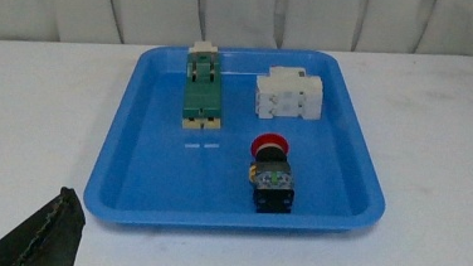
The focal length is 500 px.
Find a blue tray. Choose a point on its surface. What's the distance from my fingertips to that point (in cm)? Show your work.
Where the fingertips would meet: at (275, 197), depth: about 10.2 cm
Blue tray: at (162, 173), depth: about 51.0 cm
Ahead = object depth - fingertip depth = 51.0 - 10.2 = 40.8 cm
Right of the fingertips: about -7.8 cm
Down from the fingertips: about 6.1 cm
Total distance = sqrt(ahead^2 + right^2 + down^2) = sqrt(40.8^2 + (-7.8)^2 + 6.1^2) = 42.0 cm
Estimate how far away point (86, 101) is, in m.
0.63
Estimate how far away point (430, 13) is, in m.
0.71
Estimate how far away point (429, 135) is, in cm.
57.5
